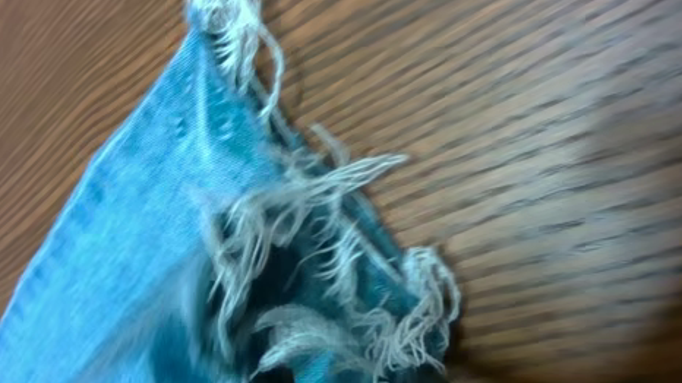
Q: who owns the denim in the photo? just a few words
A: can't tell from the photo
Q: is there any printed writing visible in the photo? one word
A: no
Q: What is the distance between the camera and the point at (16, 177)?
A: 21.4 cm
Q: Along the viewing direction, how far away is the jeans at (103, 290)?
A: 17.1 cm
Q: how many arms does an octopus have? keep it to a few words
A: eight arms
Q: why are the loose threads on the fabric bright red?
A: the loose threads aren't red, they're a whitish colour.
Q: What distance is the brown wooden tabletop at (586, 127) from the camera at?
A: 8.8 cm
Q: How far is the brown wooden tabletop at (586, 127) to the point at (492, 366)?
A: 5.2 cm
